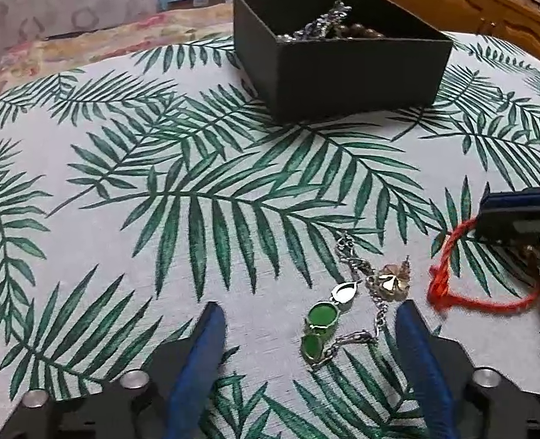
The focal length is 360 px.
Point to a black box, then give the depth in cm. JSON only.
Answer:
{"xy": [342, 52], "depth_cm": 19.2}

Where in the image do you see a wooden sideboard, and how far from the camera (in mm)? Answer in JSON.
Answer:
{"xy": [516, 12], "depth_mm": 961}

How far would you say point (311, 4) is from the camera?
27.7 cm

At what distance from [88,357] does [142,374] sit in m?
0.068

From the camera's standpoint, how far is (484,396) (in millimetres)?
63

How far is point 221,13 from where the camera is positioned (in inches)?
46.39

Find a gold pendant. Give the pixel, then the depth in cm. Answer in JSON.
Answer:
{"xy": [384, 281], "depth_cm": 15.0}

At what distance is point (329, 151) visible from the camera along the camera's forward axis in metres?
0.207

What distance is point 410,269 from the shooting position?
0.508 ft

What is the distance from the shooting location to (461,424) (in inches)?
2.39

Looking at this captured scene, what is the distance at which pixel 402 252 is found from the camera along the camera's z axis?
161mm

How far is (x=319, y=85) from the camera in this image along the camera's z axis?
0.206 m

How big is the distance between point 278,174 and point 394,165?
0.069 meters

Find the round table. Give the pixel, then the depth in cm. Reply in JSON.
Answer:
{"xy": [135, 193], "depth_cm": 18.4}

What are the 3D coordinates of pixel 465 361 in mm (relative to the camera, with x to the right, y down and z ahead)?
(50, 38, 79)

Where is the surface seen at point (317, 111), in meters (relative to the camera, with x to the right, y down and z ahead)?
(0.029, -0.069, 0.222)

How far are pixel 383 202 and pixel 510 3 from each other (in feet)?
4.655

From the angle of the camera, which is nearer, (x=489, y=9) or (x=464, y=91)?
(x=464, y=91)

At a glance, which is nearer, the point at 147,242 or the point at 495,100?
the point at 147,242

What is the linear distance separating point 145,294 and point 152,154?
0.093 metres
